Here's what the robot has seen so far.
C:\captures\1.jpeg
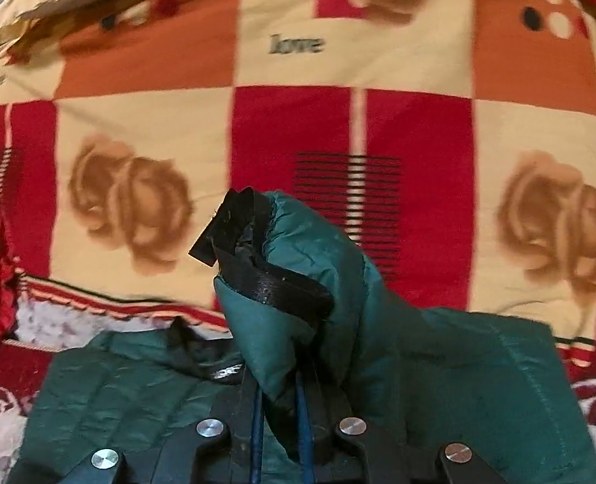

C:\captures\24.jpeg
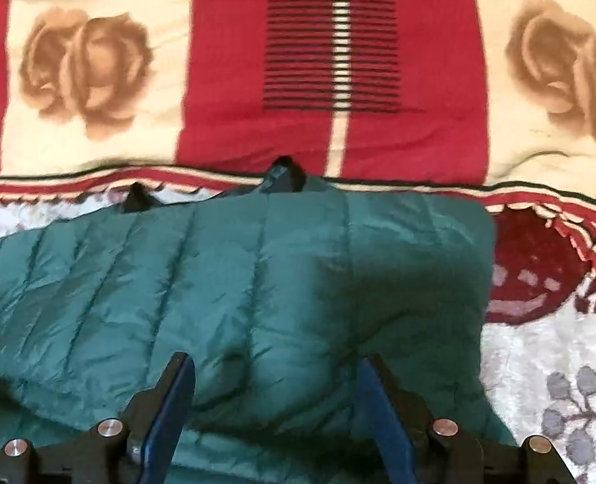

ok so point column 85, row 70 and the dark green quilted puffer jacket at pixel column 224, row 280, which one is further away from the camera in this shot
Point column 85, row 70.
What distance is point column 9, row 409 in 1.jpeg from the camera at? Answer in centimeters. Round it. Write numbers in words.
Thirty-three centimetres.
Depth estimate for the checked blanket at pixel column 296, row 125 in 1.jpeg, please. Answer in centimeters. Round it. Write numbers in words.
Thirty-five centimetres.
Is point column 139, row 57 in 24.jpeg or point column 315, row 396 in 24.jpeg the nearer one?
Point column 315, row 396 in 24.jpeg.
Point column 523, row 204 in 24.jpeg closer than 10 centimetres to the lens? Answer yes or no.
No.
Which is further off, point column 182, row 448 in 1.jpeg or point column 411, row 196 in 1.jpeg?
Point column 411, row 196 in 1.jpeg.
